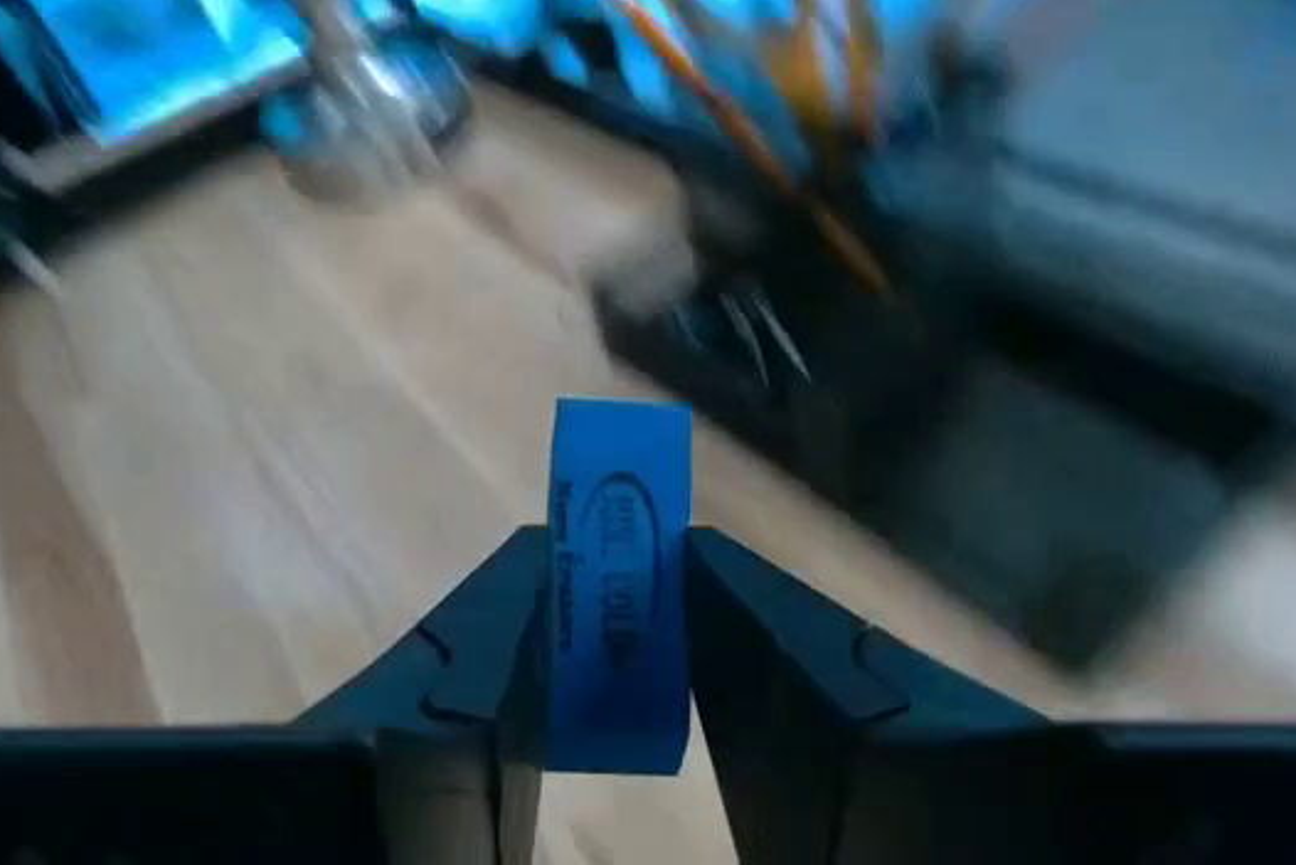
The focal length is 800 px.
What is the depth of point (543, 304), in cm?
36.0
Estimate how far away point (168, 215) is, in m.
0.514
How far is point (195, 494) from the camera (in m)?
0.328
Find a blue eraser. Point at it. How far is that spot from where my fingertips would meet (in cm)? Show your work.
Where the fingertips would meet: at (628, 557), depth ≈ 10.9 cm
Blue eraser: at (619, 506), depth ≈ 10.7 cm
Forward = object depth − fingertip depth = 10.7 − 10.9 = -0.2 cm
Right of the fingertips ≈ -0.1 cm
Down from the fingertips ≈ -0.7 cm
Distance = √(forward² + right² + down²) = √((-0.2)² + (-0.1)² + (-0.7)²) = 0.7 cm
